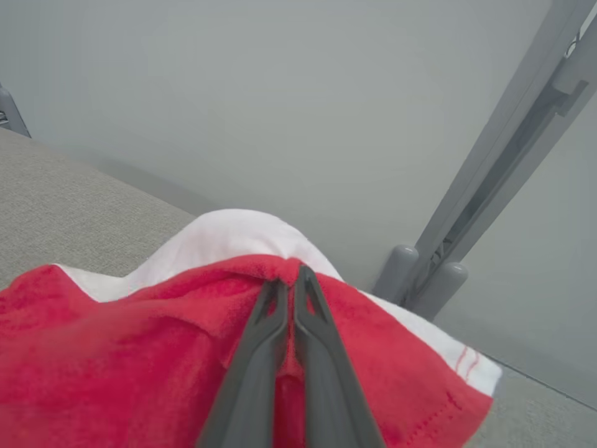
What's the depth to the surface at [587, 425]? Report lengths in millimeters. 171 mm
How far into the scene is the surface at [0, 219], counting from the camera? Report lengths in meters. 0.219 m
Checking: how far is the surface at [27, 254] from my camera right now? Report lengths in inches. 7.8 in
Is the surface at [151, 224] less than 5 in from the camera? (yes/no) no
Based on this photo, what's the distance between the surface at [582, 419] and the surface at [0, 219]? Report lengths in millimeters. 420 mm
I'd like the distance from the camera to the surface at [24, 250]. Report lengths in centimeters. 19.9 cm
